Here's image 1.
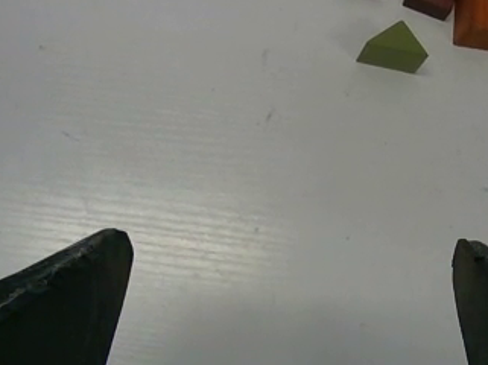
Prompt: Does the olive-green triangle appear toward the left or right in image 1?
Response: Right

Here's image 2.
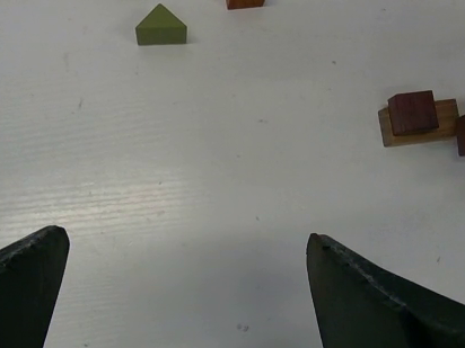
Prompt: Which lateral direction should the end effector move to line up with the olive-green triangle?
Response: Left

